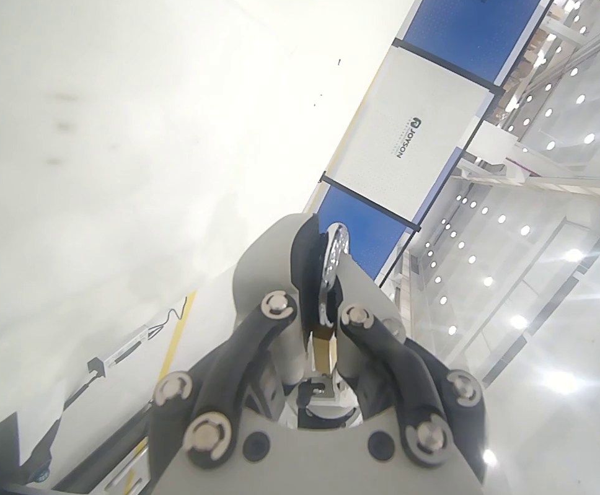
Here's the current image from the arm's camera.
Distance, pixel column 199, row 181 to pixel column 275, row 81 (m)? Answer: about 0.12 m
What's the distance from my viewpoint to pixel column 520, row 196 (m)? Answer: about 6.11 m
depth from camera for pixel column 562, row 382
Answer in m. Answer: about 3.89 m
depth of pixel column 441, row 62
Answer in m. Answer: about 2.45 m
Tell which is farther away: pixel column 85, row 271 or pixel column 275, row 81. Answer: pixel column 275, row 81
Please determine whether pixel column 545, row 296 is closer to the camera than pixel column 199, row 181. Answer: no
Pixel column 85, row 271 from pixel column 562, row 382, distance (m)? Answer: about 5.80 m
